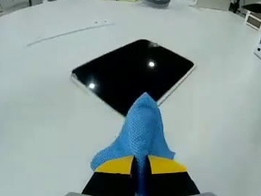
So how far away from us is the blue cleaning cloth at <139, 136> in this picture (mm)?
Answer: Approximately 129 mm.
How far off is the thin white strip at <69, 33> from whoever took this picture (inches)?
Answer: Roughly 16.0 in.
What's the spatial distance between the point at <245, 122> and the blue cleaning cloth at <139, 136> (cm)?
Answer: 22.6 cm
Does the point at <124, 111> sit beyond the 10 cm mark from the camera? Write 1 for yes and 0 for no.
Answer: 1
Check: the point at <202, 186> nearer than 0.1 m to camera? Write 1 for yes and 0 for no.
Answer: 0
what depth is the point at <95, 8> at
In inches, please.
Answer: Maybe 24.1 in.
